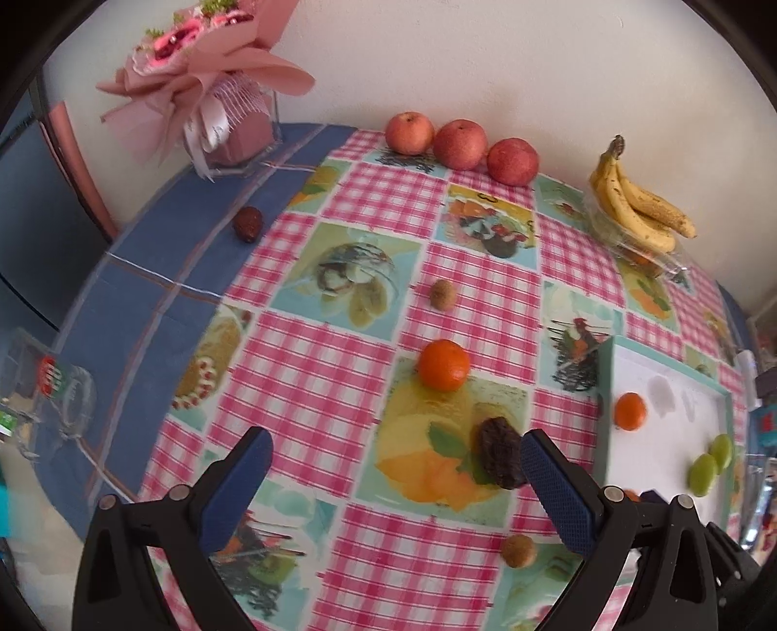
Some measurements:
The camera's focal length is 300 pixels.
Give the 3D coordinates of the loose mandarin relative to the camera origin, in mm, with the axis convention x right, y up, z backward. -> (36, -16, -206)
